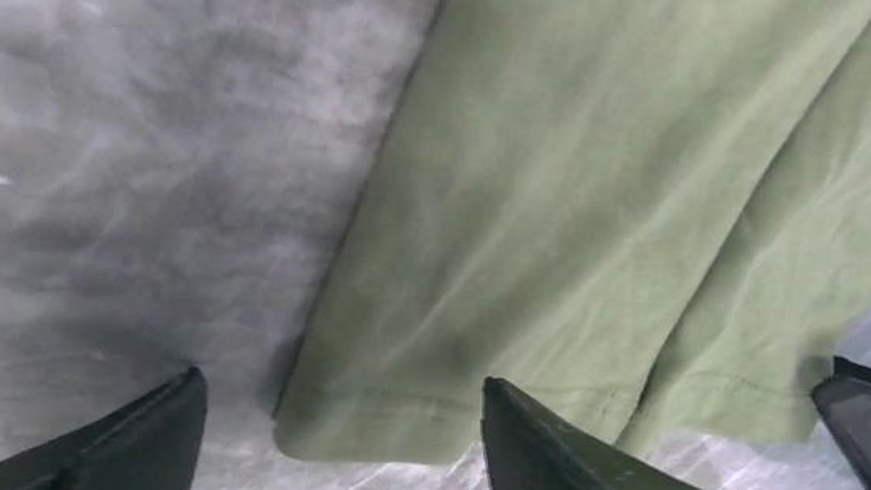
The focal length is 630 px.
<question>right of the claw: the cloth at column 616, row 216?</question>
<answer>Yes</answer>
<question>find the forward offset of the cloth at column 616, row 216 from the fingertips along the gripper's pointing direction
Answer in centimeters.</question>
<answer>Approximately 5.1 cm.</answer>
